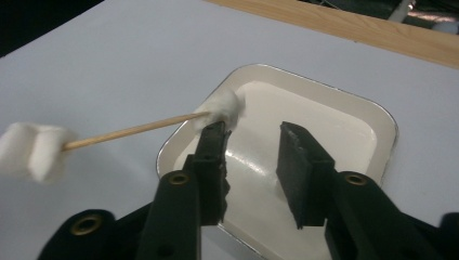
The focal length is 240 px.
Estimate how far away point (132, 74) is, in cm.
28.0
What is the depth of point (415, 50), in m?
0.281
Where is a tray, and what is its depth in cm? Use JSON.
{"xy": [348, 121], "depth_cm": 20.4}
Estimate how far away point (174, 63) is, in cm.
28.3
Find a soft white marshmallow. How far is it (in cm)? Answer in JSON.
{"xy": [33, 142], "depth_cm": 8.5}
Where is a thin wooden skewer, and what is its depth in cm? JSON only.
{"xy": [75, 144], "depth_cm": 9.3}
